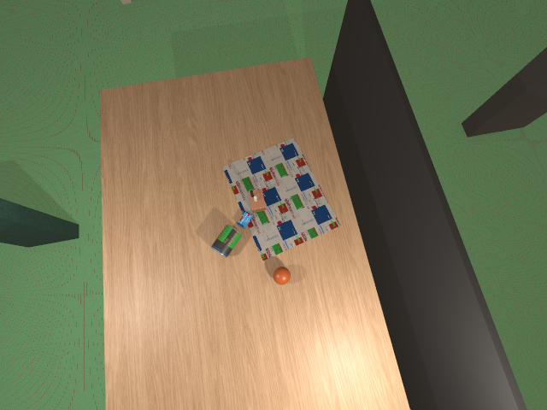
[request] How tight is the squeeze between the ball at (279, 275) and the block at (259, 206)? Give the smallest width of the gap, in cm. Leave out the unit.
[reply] 23.9
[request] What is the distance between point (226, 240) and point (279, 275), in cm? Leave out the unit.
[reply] 23.8
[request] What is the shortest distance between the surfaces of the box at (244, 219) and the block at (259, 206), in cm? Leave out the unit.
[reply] 1.1
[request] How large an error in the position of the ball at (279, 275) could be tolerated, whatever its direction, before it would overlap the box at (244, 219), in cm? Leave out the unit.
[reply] 20.2
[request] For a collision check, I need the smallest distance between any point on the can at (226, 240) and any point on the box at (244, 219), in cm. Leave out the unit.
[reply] 2.4
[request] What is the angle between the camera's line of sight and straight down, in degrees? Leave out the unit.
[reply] 17
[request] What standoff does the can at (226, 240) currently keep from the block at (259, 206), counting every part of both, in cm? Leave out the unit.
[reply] 9.9
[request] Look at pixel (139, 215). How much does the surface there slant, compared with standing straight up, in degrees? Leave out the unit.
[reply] 90
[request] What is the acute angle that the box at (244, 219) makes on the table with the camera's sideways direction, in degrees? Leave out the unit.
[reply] 57
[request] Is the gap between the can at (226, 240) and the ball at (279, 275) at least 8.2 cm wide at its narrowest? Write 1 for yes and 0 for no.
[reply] 1
